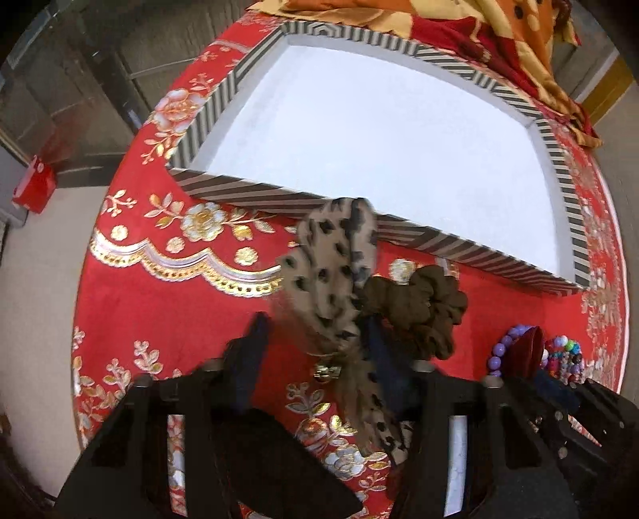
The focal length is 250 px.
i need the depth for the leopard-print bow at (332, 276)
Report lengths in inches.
It's about 4.0 inches away.
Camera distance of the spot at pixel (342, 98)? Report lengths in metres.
Approximately 0.177 metres.
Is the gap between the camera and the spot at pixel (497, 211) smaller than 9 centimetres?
nope
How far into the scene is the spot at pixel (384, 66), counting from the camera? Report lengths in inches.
It's roughly 7.7 inches from the lens.
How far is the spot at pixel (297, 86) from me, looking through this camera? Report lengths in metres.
It's about 0.180 metres away.
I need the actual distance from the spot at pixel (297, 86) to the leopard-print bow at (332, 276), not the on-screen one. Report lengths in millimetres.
The distance is about 182 millimetres.
